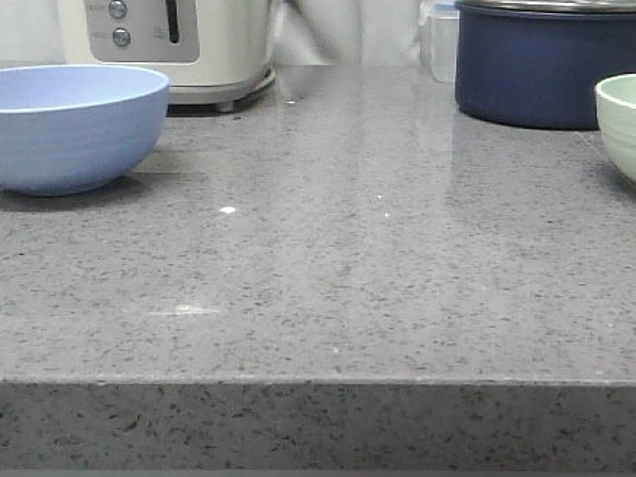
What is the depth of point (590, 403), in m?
0.25
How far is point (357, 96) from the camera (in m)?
0.88
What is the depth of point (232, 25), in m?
0.57
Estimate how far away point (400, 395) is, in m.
0.24
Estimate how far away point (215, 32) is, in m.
0.56
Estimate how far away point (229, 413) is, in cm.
24.8
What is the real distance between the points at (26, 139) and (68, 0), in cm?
24.4
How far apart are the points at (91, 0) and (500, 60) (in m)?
0.32
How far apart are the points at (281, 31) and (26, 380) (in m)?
0.72
